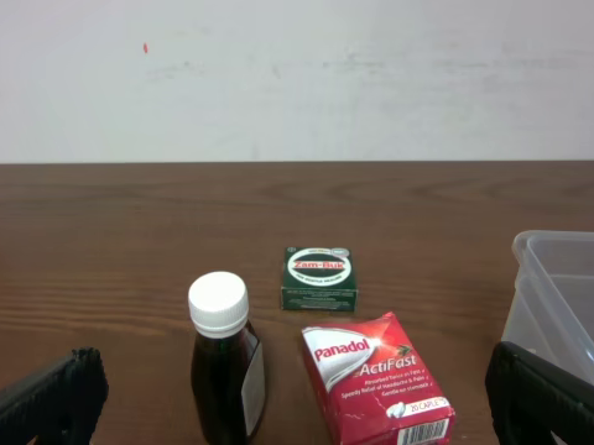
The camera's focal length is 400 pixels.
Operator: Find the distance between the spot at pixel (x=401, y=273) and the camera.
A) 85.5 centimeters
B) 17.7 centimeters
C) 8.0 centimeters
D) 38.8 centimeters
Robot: D
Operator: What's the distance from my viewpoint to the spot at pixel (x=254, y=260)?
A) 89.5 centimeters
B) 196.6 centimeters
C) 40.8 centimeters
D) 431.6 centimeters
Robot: C
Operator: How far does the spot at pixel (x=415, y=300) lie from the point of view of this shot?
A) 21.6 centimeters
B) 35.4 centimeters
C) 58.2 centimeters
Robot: B
